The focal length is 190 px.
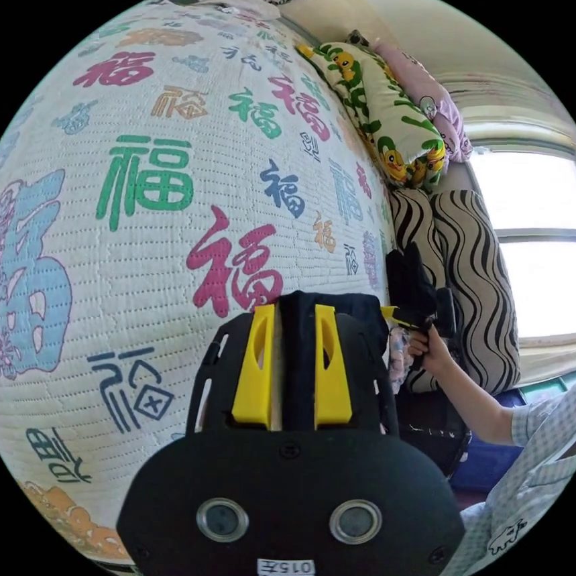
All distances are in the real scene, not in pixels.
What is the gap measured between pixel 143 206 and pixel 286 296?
186mm

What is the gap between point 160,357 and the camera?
0.136 m

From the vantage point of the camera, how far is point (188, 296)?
16.1 cm

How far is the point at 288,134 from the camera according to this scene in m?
0.283

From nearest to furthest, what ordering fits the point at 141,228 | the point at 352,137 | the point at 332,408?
the point at 332,408 → the point at 141,228 → the point at 352,137

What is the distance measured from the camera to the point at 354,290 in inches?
15.69

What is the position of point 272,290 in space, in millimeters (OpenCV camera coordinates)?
(-19, 2, 230)

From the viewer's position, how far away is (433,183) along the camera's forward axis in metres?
0.812

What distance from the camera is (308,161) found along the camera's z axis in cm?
31.9

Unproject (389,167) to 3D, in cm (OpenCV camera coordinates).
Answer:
(48.6, -59.5, 73.3)

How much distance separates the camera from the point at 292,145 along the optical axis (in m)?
0.287

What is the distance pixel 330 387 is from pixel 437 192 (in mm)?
1235

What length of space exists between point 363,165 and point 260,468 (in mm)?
831

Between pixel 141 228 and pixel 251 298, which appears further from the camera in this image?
pixel 251 298

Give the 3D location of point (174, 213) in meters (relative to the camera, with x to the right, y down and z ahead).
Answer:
(-0.109, -0.073, 0.155)

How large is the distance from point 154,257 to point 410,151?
0.937 metres

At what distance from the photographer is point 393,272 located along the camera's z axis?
0.639 metres

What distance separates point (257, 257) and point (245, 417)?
0.183 m

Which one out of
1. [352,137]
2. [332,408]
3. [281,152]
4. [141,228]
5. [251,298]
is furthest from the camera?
[352,137]

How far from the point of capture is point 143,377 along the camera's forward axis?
0.400 feet

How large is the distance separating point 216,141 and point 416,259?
0.686 m

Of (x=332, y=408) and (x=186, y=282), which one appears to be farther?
(x=186, y=282)

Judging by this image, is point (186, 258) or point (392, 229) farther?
point (392, 229)
